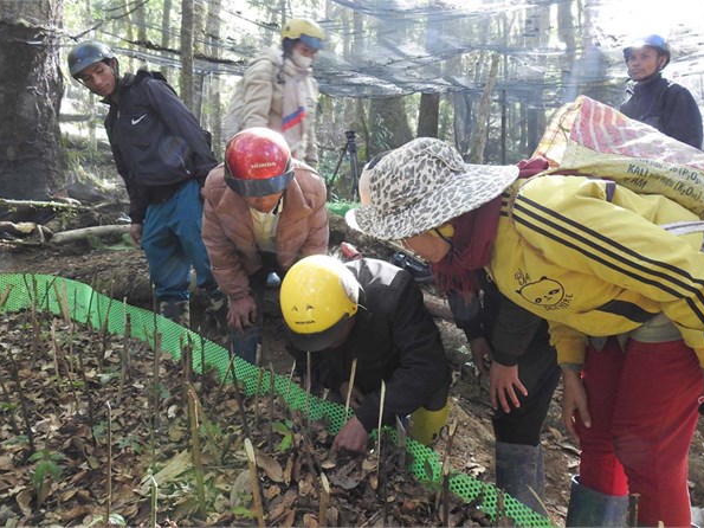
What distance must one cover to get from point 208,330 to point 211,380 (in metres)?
2.11

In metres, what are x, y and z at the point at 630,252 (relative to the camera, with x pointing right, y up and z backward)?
(0.75, 0.03, -1.49)

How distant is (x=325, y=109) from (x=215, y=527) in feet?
65.8

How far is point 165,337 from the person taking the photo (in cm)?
331

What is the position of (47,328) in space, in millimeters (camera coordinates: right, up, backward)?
(-1953, -414, -3500)

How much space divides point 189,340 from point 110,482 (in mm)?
777

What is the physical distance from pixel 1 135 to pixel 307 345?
585 centimetres

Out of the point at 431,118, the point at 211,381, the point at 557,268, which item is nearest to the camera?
the point at 557,268

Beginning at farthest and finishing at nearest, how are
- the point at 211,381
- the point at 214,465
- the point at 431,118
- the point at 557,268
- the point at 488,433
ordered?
the point at 431,118 > the point at 488,433 > the point at 211,381 > the point at 214,465 > the point at 557,268

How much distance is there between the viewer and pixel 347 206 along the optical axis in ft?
24.1

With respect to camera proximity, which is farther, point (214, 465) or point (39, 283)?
point (39, 283)

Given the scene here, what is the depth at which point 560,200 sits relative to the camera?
1.56m

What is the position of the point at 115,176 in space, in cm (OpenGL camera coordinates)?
(-638, 234, -1471)

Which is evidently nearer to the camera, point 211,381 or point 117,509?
point 117,509

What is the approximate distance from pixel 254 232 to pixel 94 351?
1171 mm

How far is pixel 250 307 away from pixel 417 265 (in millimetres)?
2140

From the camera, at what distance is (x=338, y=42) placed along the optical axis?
774 cm

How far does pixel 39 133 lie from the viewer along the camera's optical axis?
254 inches

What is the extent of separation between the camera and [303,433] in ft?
6.68

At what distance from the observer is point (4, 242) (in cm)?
570

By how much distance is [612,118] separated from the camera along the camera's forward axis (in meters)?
1.83

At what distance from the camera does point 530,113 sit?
16.7m

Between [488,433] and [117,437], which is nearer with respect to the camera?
[117,437]
